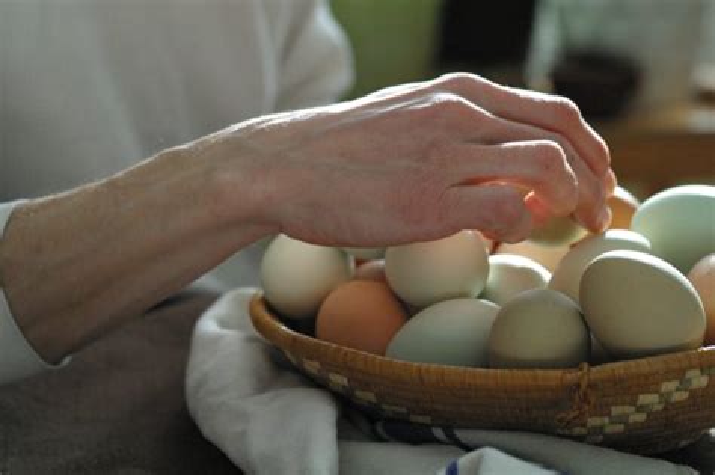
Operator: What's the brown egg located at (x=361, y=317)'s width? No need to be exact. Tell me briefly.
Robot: The brown egg located at (x=361, y=317) has a width of 41 millimeters.
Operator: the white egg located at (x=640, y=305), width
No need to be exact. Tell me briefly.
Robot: Side to side, the width of the white egg located at (x=640, y=305) is about 43 millimeters.
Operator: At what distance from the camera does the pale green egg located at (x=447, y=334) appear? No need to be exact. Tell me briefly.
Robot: Looking through the camera, the pale green egg located at (x=447, y=334) is about 690 millimeters away.
